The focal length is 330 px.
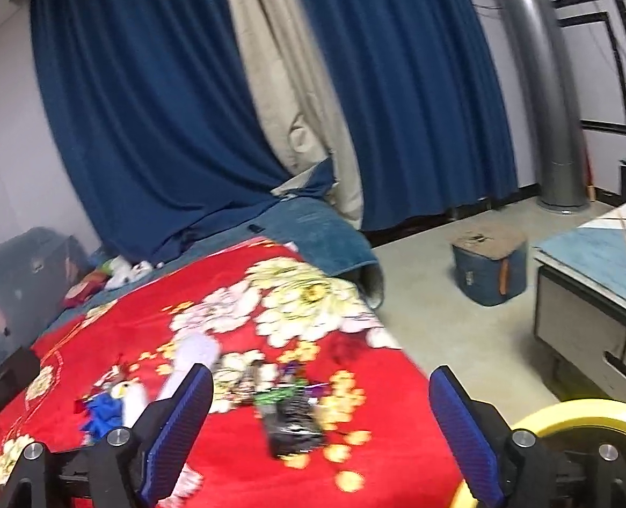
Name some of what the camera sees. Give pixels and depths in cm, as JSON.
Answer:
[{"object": "blue stool", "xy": [488, 271], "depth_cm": 111.1}, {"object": "black wrapper", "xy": [292, 424], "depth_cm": 23.3}]

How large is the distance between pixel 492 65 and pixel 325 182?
135.7 centimetres

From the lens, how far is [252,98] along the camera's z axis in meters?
1.532

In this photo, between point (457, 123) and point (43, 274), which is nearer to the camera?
point (43, 274)

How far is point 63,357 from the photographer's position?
517 millimetres

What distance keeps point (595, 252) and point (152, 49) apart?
81.99 inches

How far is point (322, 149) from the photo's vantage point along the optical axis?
163.3 cm

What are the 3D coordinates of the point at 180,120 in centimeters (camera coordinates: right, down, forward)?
(-70.4, -72.1, 155.7)

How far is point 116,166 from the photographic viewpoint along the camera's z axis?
1484mm

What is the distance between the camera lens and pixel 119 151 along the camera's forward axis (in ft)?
4.863

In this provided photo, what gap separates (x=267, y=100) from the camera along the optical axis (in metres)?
1.525

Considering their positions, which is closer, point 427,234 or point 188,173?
point 188,173

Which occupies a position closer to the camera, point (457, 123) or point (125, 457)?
point (125, 457)

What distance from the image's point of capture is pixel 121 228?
150.5 centimetres

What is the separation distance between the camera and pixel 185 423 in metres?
0.083

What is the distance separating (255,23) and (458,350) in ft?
5.860

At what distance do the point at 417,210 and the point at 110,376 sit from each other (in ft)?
6.173

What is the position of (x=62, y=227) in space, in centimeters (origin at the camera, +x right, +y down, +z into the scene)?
(-155.7, -20.9, 160.9)
